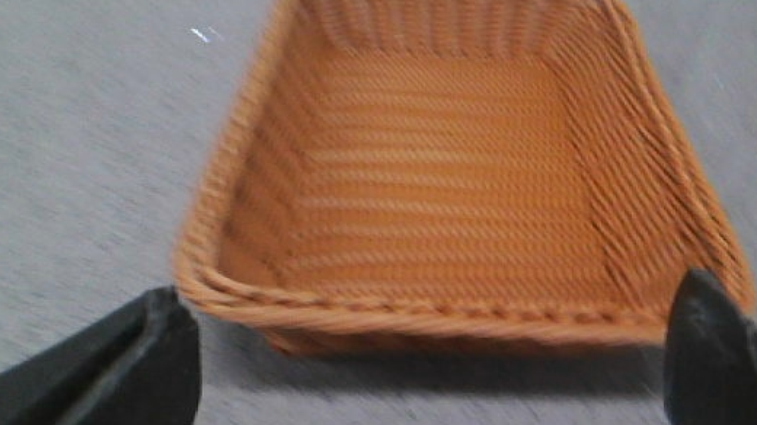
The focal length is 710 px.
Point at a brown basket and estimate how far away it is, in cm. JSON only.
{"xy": [453, 166], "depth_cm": 43.9}
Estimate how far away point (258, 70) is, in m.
0.40
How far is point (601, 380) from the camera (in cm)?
34.0
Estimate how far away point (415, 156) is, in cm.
44.2
